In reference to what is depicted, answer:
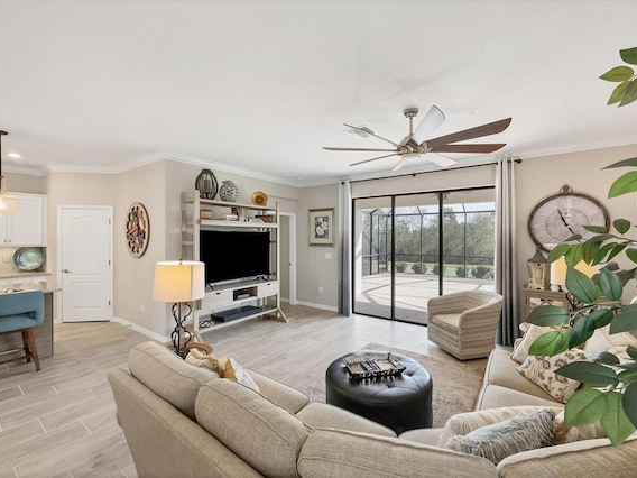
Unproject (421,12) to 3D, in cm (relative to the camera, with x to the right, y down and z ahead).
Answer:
(55, -121, 162)

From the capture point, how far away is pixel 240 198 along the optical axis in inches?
213

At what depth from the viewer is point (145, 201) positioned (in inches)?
186

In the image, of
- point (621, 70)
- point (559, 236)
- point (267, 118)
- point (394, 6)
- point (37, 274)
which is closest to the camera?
point (621, 70)

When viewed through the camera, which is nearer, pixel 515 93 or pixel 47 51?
pixel 47 51

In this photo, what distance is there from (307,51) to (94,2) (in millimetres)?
1130

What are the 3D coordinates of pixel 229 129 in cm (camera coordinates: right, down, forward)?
(-97, -120, 344)

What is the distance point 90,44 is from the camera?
1.98m

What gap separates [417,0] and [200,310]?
13.9 feet

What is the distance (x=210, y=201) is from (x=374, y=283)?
11.4 ft

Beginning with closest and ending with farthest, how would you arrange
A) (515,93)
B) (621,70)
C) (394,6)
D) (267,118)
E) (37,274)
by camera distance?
(621,70) → (394,6) → (515,93) → (267,118) → (37,274)

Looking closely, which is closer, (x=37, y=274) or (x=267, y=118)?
(x=267, y=118)

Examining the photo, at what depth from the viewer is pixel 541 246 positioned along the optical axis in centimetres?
393

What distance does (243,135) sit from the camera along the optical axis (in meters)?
3.61

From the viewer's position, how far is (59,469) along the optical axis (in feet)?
6.77

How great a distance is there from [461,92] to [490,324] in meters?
2.59

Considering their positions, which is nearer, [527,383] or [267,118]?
[527,383]

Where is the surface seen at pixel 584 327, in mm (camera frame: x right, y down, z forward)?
(429, 142, 472)

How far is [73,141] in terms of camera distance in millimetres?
3969

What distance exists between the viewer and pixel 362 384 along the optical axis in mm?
2177

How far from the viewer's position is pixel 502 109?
2753mm

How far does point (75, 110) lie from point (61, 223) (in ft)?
10.2

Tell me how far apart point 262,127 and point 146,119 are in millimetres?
1149
